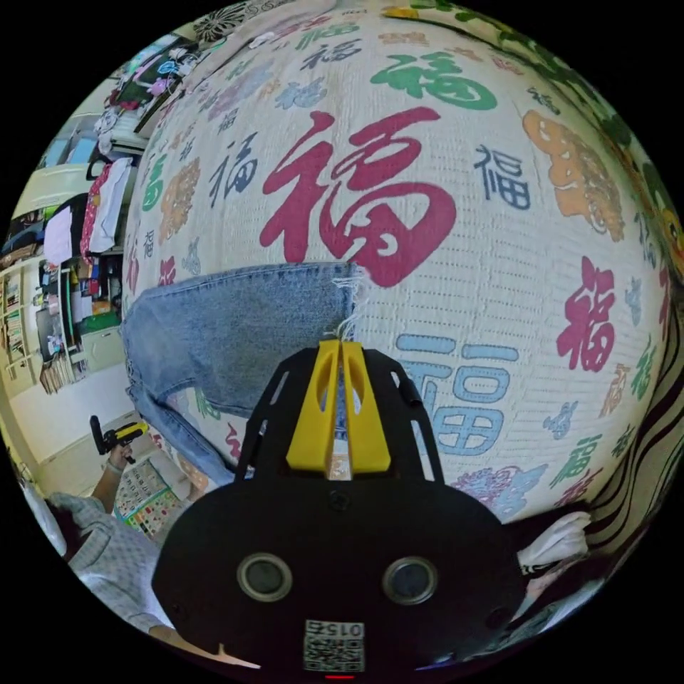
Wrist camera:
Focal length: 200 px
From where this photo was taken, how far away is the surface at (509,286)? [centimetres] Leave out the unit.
13.8
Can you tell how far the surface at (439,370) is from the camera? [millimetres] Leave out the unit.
178
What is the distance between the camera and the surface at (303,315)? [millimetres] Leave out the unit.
206
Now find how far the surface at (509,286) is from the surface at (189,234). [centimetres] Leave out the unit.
44.0
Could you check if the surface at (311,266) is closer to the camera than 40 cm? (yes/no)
yes
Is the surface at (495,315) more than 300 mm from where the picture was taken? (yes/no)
no
